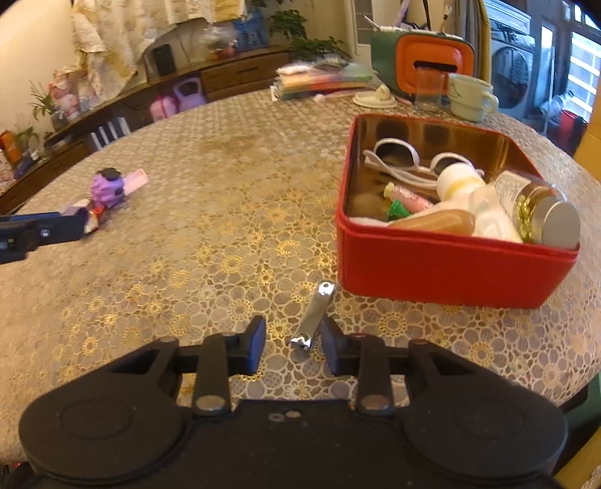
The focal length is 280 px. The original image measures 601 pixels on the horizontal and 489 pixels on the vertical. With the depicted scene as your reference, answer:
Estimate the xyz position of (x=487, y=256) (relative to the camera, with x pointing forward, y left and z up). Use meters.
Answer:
(0.137, -0.114, 0.000)

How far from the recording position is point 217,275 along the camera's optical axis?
225 millimetres

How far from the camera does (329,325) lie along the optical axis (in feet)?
0.38

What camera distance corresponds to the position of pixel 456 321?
0.17 meters

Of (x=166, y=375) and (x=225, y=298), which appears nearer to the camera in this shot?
(x=166, y=375)

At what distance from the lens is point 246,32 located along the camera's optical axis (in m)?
1.34

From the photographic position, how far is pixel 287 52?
1.28m

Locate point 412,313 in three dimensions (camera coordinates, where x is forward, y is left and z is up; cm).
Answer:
(17.9, -8.1, -3.9)

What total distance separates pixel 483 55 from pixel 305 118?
1.30 meters

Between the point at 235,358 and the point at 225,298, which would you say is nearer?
the point at 235,358

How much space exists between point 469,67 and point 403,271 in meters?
0.52

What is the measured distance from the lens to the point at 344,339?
0.10 metres

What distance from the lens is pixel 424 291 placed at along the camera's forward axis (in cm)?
17.4

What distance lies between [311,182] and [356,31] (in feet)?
5.26

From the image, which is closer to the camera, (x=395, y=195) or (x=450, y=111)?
(x=395, y=195)

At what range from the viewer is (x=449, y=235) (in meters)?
0.14

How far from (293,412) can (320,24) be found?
1.93m

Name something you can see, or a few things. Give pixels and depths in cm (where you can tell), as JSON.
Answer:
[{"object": "metal lid", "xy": [541, 210]}, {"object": "red tin", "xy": [450, 263], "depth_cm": 15.0}, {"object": "brown tube", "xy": [439, 222], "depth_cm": 16.8}, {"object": "metal nail clipper", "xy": [314, 316], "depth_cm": 17.6}, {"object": "white bottle", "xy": [460, 180], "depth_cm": 19.3}]
